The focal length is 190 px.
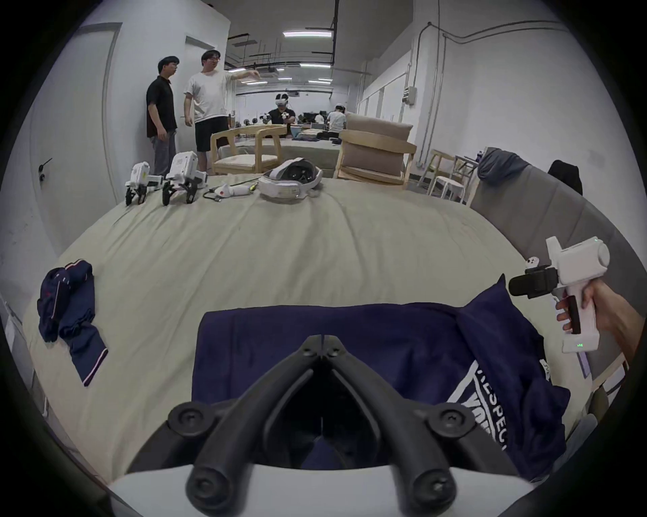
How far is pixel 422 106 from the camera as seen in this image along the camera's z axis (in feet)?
7.845

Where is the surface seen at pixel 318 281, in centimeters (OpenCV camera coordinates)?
(-0.8, 3.8, 32.7)

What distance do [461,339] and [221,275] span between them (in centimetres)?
42.5

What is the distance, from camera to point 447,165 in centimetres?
221.9

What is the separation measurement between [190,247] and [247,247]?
144mm

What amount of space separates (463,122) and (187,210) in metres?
3.879

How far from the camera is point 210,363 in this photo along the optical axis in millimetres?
187

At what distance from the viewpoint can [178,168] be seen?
0.521 metres

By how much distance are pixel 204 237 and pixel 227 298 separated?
21.0 cm

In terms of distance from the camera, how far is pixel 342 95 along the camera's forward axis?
5490 mm

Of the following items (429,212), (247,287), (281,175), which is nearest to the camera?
(247,287)

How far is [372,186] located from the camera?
83.2 centimetres

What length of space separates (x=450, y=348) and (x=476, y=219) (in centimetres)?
80.4

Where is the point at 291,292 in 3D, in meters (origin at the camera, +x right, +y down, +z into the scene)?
(-0.051, 0.054, 0.302)

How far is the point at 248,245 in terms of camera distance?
1.268 ft

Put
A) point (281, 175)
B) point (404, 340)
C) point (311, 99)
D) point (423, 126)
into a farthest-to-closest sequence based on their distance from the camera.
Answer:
1. point (311, 99)
2. point (423, 126)
3. point (281, 175)
4. point (404, 340)

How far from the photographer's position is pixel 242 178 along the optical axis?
31.08 inches

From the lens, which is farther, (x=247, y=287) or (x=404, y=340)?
(x=247, y=287)

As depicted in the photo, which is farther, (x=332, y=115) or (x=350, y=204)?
(x=332, y=115)

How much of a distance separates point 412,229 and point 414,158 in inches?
132.70

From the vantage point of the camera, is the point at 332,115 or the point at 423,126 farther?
the point at 332,115

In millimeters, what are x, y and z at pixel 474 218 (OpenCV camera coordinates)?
(724, -194, 724)

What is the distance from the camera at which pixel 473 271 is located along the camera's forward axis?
39.7 cm
